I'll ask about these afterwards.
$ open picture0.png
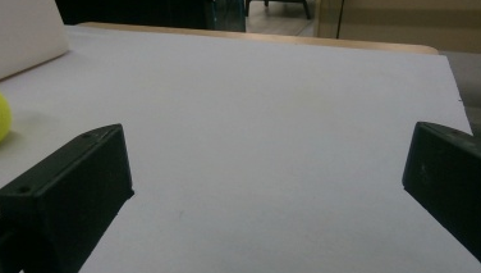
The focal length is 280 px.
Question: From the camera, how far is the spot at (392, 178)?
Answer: approx. 7.4 in

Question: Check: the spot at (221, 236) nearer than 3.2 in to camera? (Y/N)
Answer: N

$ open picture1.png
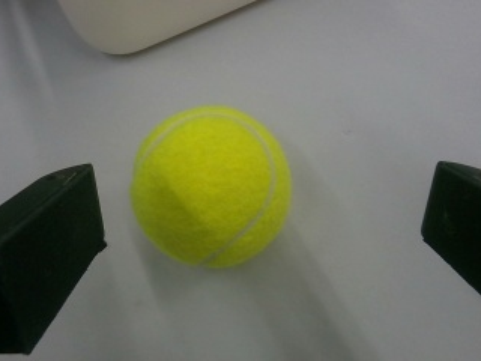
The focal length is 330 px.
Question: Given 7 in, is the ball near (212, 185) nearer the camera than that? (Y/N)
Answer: Y

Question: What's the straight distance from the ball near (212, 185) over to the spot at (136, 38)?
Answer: approx. 6.1 in

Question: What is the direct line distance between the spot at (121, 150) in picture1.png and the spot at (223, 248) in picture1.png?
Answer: approx. 4.2 in

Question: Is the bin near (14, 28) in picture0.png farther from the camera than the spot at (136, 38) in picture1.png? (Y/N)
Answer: Y

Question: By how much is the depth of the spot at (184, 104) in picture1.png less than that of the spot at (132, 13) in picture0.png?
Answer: 46.3 in

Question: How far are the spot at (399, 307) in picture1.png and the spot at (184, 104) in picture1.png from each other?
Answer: approx. 6.4 in

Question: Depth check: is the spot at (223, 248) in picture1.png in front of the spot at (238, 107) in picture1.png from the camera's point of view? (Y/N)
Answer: Y

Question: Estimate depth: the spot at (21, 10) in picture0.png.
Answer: approx. 14.9 in

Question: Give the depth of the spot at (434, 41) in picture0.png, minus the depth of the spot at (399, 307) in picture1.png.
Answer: 50.7 in

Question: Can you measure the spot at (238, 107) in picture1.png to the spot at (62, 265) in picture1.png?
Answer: approx. 6.0 in

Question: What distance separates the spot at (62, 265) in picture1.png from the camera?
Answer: approx. 2.9 in

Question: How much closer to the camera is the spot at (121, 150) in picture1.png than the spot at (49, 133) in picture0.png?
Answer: 3.0 in

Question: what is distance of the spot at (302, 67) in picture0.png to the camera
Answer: approx. 13.9 in

